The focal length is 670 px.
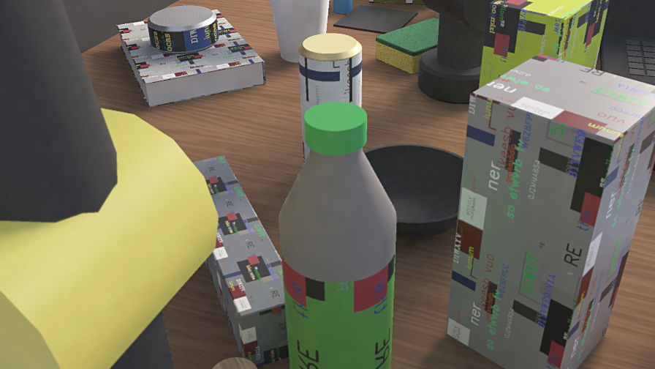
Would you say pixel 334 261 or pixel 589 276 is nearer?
pixel 334 261

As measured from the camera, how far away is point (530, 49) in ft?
1.733

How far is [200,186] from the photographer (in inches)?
10.11

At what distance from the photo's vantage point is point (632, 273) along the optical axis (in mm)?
511

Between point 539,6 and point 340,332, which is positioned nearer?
point 340,332

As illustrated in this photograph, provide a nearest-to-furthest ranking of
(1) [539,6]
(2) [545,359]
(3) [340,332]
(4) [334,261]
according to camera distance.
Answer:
(4) [334,261] < (3) [340,332] < (2) [545,359] < (1) [539,6]

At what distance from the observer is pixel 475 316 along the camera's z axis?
435 millimetres

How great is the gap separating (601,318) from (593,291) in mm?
51

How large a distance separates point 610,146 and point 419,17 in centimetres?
71.2

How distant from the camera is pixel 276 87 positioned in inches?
31.58

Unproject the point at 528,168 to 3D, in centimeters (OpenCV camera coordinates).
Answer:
(10.7, -0.8, 35.8)

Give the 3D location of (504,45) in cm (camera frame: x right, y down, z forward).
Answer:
(14.3, -11.2, 54.1)

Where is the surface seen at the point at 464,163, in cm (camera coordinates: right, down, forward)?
(7.9, -1.2, 38.8)

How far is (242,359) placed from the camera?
42.2 cm

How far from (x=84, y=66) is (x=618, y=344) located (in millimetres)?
388

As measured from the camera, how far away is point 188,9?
85.0 centimetres

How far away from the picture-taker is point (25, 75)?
0.192m

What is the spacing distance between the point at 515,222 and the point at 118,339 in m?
0.237

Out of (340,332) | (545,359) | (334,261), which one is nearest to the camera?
(334,261)

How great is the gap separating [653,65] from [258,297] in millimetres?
607

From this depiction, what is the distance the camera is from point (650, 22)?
2.851 feet

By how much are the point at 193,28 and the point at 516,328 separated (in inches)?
21.61

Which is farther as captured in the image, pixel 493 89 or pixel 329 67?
pixel 329 67
